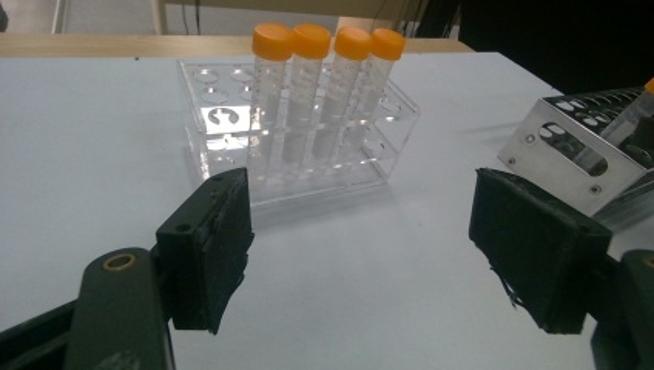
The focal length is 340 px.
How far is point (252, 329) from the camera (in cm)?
18.1
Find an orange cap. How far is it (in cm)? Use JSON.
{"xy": [273, 34], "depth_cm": 16.4}
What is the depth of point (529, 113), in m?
0.320
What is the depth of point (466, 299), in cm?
22.3
